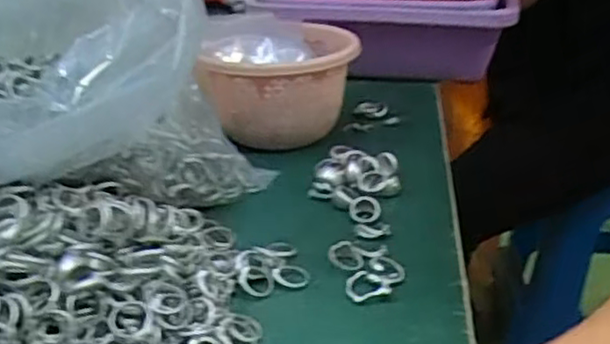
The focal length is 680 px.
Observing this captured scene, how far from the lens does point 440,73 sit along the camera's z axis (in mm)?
731

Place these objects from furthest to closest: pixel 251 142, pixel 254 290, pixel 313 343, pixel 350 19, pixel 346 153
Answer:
pixel 350 19
pixel 251 142
pixel 346 153
pixel 254 290
pixel 313 343

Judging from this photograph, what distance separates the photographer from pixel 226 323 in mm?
370

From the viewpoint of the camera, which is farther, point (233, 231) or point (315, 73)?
point (315, 73)

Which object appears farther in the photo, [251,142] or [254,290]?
[251,142]

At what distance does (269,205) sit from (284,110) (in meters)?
0.103

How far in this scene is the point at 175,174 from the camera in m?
0.477

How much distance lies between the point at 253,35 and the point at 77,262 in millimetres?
321

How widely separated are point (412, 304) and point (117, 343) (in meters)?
0.169

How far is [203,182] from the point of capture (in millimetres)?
500

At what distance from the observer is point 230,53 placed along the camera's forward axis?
605mm

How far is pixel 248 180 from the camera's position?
1.768 ft

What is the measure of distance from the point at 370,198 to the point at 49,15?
26.8 centimetres

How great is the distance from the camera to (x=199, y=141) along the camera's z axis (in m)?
0.496

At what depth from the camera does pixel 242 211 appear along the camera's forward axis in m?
0.501

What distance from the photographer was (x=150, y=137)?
458 mm

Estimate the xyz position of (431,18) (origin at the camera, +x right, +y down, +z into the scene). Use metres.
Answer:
(0.127, -0.155, 0.685)

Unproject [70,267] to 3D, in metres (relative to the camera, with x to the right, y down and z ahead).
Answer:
(-0.119, 0.048, 0.345)

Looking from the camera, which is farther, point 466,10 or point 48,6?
point 466,10

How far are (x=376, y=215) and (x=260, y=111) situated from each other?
156mm

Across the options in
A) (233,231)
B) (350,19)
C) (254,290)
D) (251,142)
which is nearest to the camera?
(254,290)

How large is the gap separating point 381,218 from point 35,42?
294 mm

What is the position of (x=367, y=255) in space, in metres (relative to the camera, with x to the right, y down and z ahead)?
(0.040, 0.054, 0.440)
